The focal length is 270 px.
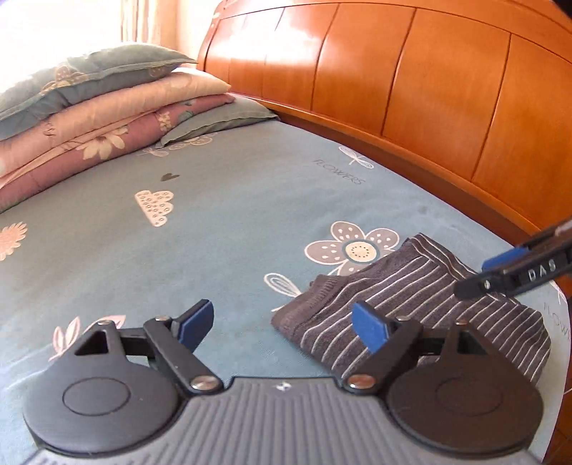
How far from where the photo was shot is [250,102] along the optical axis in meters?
0.854

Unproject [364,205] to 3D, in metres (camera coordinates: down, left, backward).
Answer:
(-0.066, -0.155, -0.488)

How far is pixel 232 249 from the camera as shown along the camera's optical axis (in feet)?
1.250

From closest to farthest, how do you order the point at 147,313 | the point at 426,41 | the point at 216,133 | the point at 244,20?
the point at 147,313 → the point at 426,41 → the point at 216,133 → the point at 244,20

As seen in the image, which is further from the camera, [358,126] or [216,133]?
[216,133]

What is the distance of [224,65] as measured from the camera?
103.2cm

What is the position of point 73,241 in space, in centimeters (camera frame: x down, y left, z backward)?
(0.3, 37.1, -36.3)

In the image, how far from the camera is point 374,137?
615 millimetres

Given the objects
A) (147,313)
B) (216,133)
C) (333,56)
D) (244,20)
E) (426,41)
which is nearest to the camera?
(147,313)

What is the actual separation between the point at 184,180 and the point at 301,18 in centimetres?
69.3

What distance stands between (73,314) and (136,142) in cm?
57.4

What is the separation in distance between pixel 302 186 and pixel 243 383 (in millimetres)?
489

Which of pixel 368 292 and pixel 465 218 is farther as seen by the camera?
pixel 465 218

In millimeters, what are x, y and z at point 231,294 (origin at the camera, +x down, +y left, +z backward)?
(66, 63, -319)

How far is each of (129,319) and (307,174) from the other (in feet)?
1.478

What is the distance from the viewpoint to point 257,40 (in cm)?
83.9

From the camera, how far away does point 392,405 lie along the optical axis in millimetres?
50

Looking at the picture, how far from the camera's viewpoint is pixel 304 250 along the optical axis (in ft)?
1.284

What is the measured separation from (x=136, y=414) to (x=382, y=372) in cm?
6.4

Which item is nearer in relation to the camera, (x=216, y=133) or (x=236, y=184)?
(x=236, y=184)

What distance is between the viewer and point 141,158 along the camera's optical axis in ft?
2.053

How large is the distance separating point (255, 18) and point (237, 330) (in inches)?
45.96

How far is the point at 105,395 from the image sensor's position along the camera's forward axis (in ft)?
0.153
